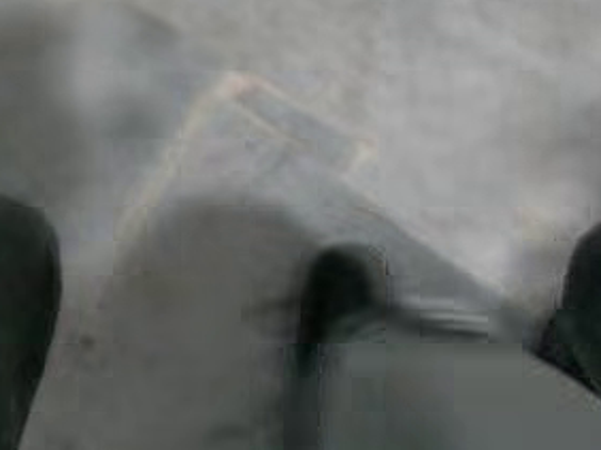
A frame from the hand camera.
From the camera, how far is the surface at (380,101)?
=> 0.666 m
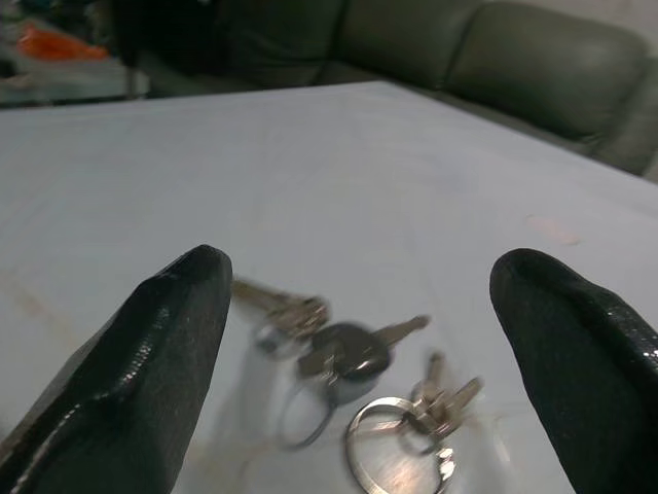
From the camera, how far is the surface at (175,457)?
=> 0.070 m
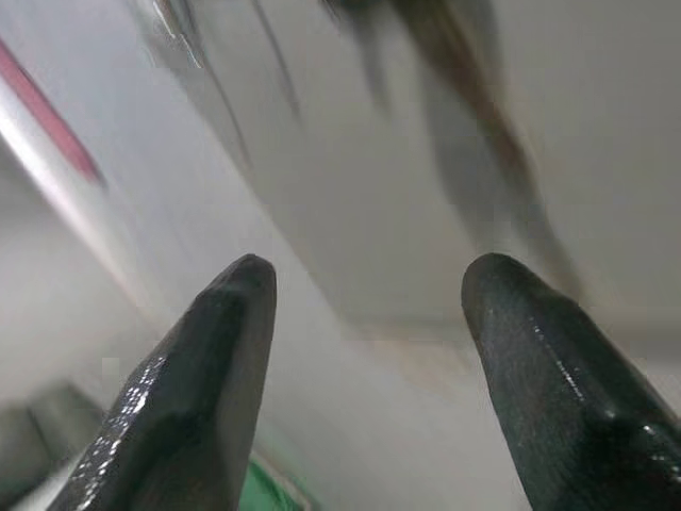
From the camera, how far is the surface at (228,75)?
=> 0.201 m
